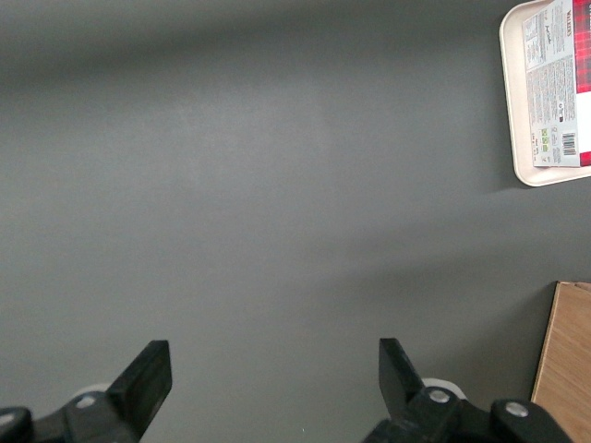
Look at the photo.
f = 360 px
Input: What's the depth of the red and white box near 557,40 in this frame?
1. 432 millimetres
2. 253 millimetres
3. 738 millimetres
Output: 1. 432 millimetres
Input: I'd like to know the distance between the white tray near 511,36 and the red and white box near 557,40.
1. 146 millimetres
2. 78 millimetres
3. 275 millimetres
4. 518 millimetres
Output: 2. 78 millimetres
